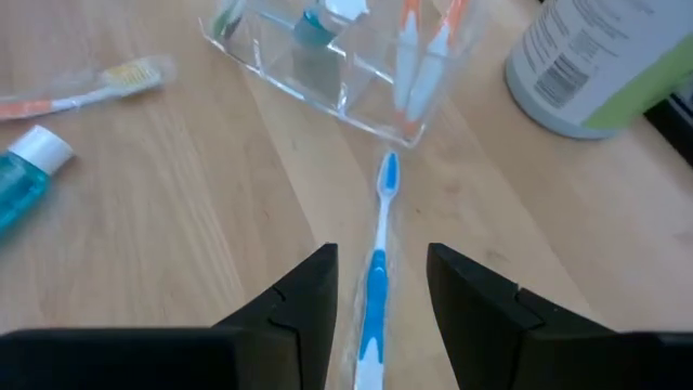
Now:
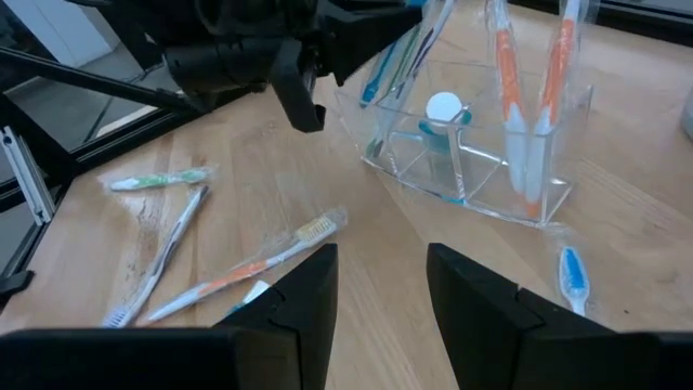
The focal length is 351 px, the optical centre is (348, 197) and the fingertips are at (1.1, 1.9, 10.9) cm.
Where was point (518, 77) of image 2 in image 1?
out of view
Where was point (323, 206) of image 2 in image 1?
[146, 49]
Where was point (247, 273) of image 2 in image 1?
[20, 112]
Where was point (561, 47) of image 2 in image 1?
out of view
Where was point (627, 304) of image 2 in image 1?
[419, 204]
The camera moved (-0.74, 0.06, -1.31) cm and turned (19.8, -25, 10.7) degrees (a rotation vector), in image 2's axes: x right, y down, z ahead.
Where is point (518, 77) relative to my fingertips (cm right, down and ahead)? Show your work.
Match in image 1: out of view, so can't triangulate
Depth ≈ 22.0 cm
Right of the camera ≈ 10.8 cm
Down from the camera ≈ -7.6 cm
Offset = (right, down, depth) - fingertips = (10.8, -7.6, 22.0) - (1.1, 1.9, 10.9) = (9.7, -9.5, 11.1) cm
Between the fingers? no
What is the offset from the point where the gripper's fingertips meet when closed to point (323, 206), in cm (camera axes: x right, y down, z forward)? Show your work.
Match in image 1: (146, 49)
Lens distortion: small
Without the rotation = (146, 49) rotated by (-19.8, 25, -10.7) degrees = (316, 208)
Disparity in x = 316 - 323 = -7 px, too small to triangulate
Depth ≈ 32.0 cm
Right of the camera = (x - centre x) * depth / focal length = (323 - 348) * 32.0 / 351 = -2.3 cm
Down from the camera = (y - centre y) * depth / focal length = (206 - 197) * 32.0 / 351 = 0.8 cm
Offset = (right, down, depth) - fingertips = (-2.3, 0.8, 32.0) - (1.1, 1.9, 10.9) = (-3.4, -1.1, 21.1) cm
Between the fingers? no
